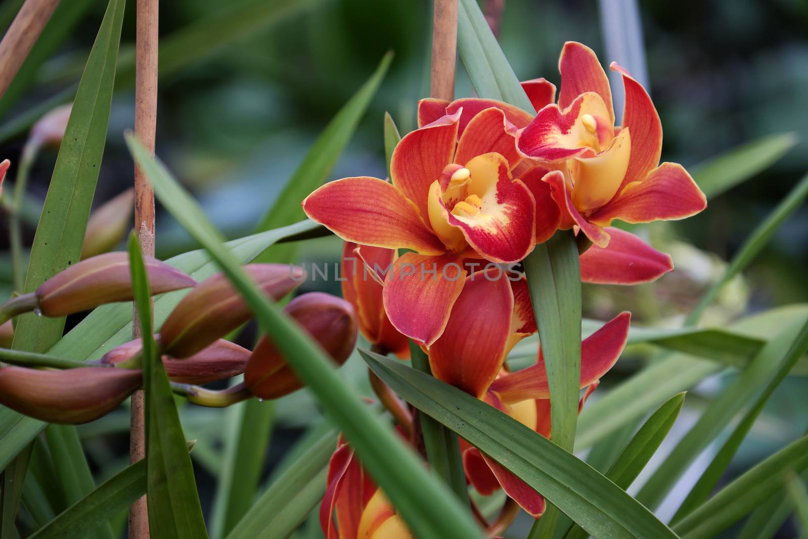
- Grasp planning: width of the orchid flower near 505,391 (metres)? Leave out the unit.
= 0.069
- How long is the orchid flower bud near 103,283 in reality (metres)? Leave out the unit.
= 0.043
